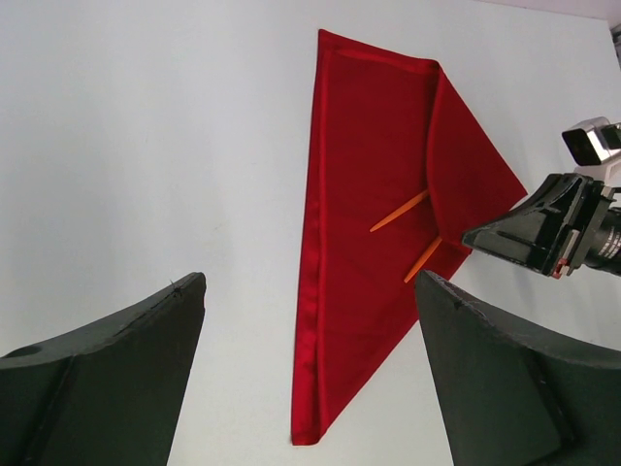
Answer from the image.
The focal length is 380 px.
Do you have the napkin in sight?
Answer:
Yes
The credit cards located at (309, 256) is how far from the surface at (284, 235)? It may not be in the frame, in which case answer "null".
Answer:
null
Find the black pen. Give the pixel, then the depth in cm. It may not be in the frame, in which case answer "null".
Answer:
null
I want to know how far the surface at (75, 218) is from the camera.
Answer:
32.7 cm
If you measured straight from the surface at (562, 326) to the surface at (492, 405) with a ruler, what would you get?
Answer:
55.9 cm
